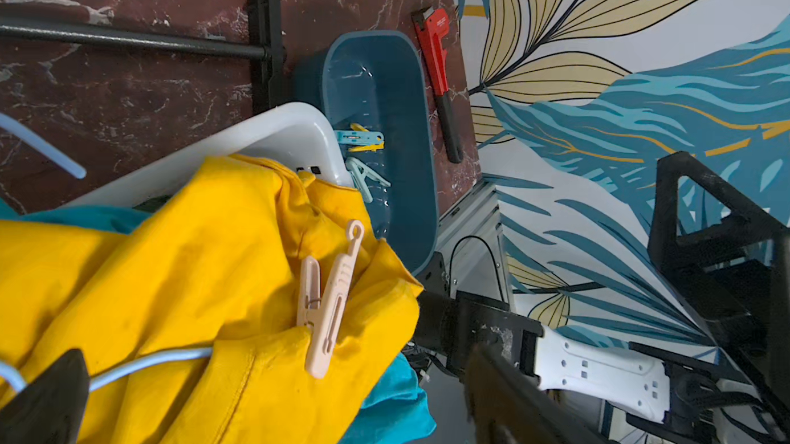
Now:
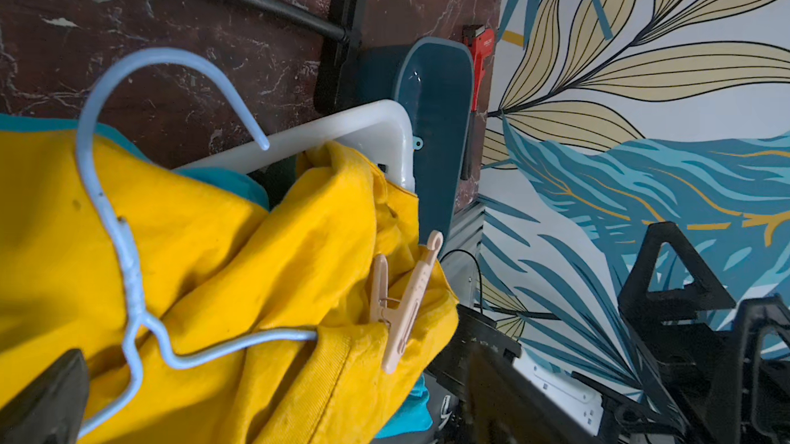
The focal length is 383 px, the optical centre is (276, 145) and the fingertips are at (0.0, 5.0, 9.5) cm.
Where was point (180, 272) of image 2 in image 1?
[31, 313]
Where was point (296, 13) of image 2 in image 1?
[204, 44]
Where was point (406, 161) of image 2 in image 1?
[334, 157]
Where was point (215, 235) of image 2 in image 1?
[52, 269]
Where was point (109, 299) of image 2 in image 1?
out of view
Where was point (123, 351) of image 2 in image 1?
out of view
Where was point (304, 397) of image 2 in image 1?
[197, 417]
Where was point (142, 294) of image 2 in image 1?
out of view
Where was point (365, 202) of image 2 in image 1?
[248, 206]
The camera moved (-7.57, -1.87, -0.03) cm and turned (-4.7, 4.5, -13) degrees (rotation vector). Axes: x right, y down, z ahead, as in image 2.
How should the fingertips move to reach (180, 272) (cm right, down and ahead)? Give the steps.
Match in image 1: (31, 313)
Lens distortion: small
Corrected for the turn = (31, 313) rotated by (4.7, -4.5, 13) degrees = (-36, 222)
Disparity in x = -36 - 180 = -216 px
Pixels from centre = -36 - 276 = -312 px
Depth = (focal length · move right - pixels from centre · move ahead) / disparity = (383 · (-7.57) - (-312) · (-0.03)) / (-216) = (-2899.31 - 9.36) / (-216) = -2908.67 / (-216) = 13.5 cm
Right of the camera ≈ -3.4 cm
Down from the camera ≈ 4.2 cm
Offset = (right, down, depth) - fingertips = (-3.4, 4.2, 13.5) - (0.0, 5.0, 9.5) = (-3.4, -0.8, 4.0) cm
Between the fingers? no
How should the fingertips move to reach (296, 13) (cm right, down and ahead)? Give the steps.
Match in image 1: (204, 44)
Lens distortion: small
Corrected for the turn = (204, 44) rotated by (4.7, -4.5, 13) degrees = (200, -10)
Disparity in x = 200 - 296 = -96 px
Pixels from centre = 200 - 276 = -76 px
Depth = (focal length · move right - pixels from centre · move ahead) / disparity = (383 · (-7.57) - (-76) · (-0.03)) / (-96) = (-2899.31 - 2.28) / (-96) = -2901.59 / (-96) = 30.2 cm
Right of the camera ≈ 1.6 cm
Down from the camera ≈ -9.8 cm
Offset = (right, down, depth) - fingertips = (1.6, -9.8, 30.2) - (0.0, 5.0, 9.5) = (1.6, -14.8, 20.7) cm
Between the fingers? no
